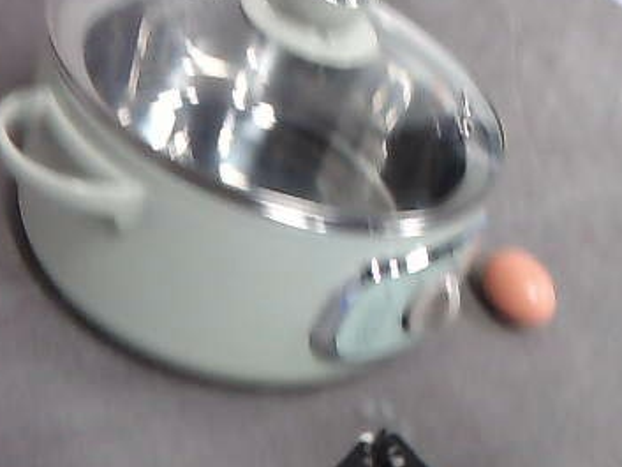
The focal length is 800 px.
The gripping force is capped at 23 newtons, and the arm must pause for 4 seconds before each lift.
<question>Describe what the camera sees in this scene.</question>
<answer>A rounded cooker with a shiny see-through lid, a side handle and a control knob on the front fills much of the view. A small egg-shaped object lies on the surface beside it, and the picture is rather blurry.</answer>
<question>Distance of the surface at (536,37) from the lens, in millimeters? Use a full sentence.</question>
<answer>The distance between the camera and the surface at (536,37) comes out to 925 mm.</answer>
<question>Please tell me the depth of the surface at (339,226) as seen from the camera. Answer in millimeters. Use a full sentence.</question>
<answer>The surface at (339,226) lies at roughly 342 mm from the camera.</answer>
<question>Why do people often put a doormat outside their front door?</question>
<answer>It lets people wipe dirt and water off their shoes before going inside.</answer>
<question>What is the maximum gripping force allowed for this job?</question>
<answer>The maximum gripping force allowed is 23 newtons.</answer>
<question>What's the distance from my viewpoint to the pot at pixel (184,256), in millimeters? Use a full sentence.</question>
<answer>The camera is separated from the pot at pixel (184,256) by 356 mm.</answer>
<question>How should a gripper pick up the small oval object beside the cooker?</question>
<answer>Gently, with a light, even grip.</answer>
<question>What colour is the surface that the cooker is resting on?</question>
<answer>The surface is grey.</answer>
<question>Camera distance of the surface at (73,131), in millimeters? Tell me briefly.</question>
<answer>The surface at (73,131) sits 358 mm from the camera.</answer>
